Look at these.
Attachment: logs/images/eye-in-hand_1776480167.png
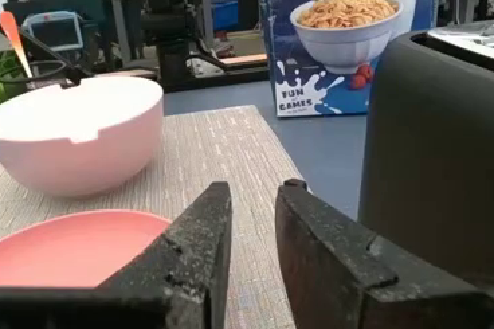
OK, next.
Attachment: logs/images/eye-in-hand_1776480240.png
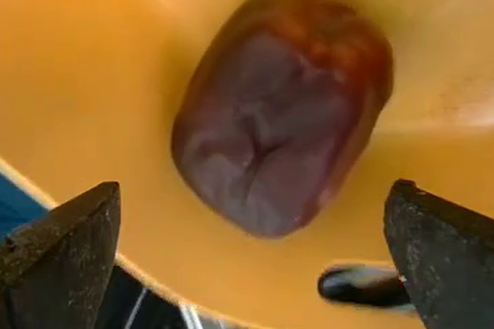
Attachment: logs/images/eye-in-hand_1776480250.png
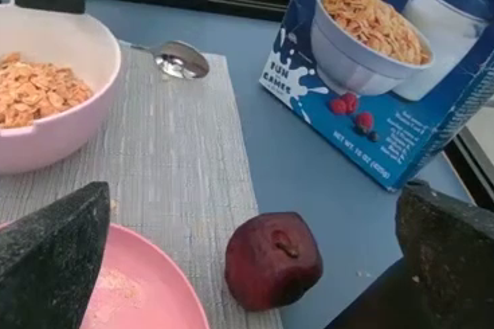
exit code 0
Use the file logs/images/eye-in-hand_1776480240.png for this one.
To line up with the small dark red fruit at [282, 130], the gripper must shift right.
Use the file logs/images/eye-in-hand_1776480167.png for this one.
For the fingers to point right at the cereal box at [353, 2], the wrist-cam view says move up.
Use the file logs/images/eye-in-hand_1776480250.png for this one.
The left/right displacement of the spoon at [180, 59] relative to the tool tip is 4 centimetres left.
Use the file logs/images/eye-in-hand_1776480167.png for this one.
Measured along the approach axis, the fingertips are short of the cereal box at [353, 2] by 40 centimetres.
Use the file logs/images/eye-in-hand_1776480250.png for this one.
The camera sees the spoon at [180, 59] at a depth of 52 centimetres.
